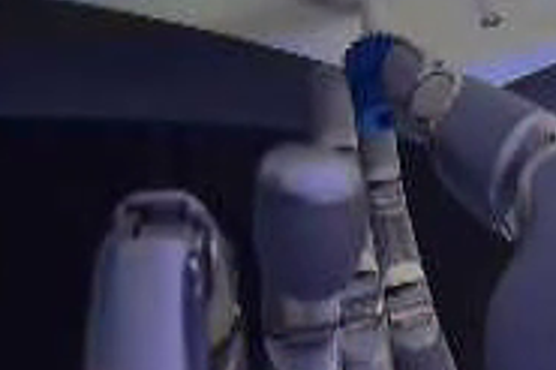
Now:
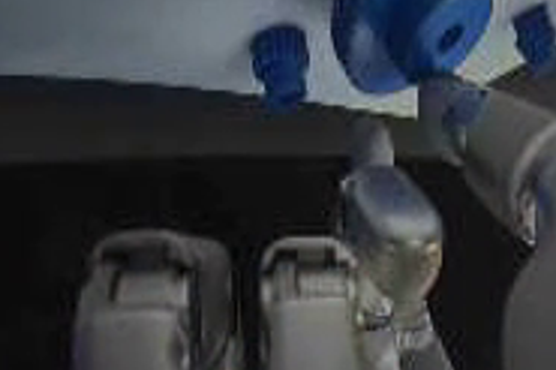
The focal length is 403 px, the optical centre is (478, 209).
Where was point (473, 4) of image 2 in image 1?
moved
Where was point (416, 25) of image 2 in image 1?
moved
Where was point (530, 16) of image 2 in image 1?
out of view
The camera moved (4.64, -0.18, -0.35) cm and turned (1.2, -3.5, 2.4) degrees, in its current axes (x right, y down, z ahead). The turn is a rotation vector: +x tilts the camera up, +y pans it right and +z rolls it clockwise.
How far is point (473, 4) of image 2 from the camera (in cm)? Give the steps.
Match in image 1: it moved, so can't triangulate
Estimated depth ≈ 11.2 cm
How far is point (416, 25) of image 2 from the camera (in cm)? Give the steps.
Match in image 1: it moved, so can't triangulate
Estimated depth ≈ 10.5 cm
